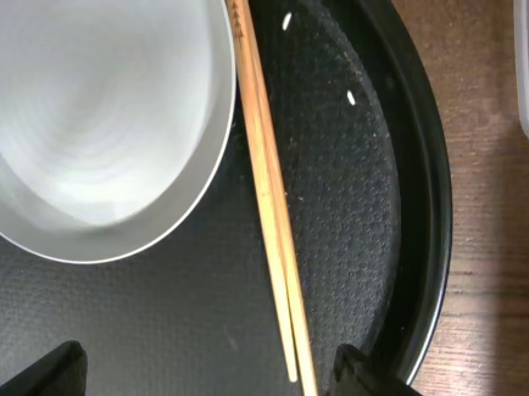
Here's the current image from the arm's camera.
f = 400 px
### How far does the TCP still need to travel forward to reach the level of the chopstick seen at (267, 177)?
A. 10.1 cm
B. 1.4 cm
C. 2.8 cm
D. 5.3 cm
A.

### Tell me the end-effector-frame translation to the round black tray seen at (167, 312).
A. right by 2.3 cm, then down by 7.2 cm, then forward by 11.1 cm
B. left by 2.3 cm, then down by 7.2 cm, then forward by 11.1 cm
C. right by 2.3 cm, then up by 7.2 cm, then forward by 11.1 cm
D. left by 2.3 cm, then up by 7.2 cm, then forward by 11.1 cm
B.

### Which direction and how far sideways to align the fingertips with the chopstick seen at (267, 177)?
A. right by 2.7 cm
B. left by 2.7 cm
A.

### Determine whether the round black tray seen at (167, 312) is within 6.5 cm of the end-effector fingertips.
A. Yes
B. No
B.

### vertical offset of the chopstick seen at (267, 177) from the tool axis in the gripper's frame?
up by 1.3 cm

